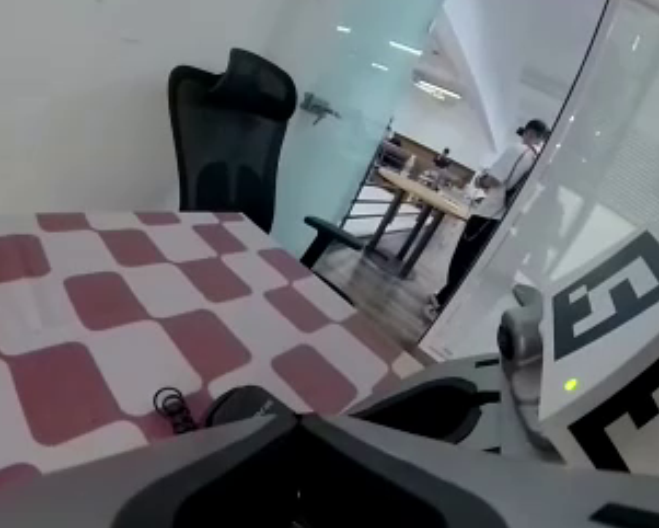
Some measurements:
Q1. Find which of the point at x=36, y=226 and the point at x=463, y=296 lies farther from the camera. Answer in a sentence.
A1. The point at x=463, y=296 is further away.

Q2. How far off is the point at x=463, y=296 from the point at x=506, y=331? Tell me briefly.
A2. roughly 75.3 in

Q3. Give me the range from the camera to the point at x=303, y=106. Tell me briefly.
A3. Looks like 50.3 in.

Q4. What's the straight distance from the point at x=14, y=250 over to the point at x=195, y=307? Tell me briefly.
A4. Looks like 8.3 in.

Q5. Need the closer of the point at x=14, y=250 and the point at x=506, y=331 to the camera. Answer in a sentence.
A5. The closer one is the point at x=506, y=331.

